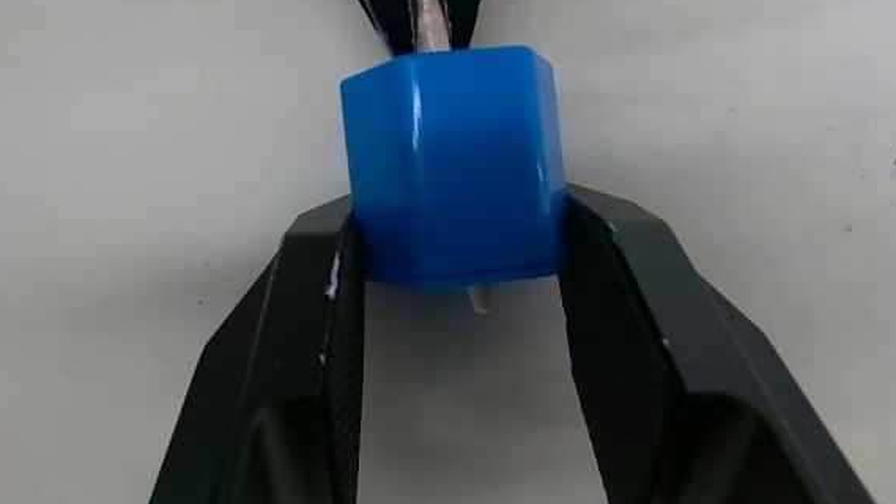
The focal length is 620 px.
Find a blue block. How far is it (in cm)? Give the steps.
Location: (452, 133)
Endpoints: (444, 52), (468, 284)
Size in pixels = sqrt((468 - 444)**2 + (284 - 52)**2) = 233 px
Real size ~ 3.0 cm
Distance = focal length * real size / size in pixels = 620 * 3.0 / 233 = 8.0 cm
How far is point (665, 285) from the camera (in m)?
0.065
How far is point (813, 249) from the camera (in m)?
0.102
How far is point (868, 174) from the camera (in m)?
0.105
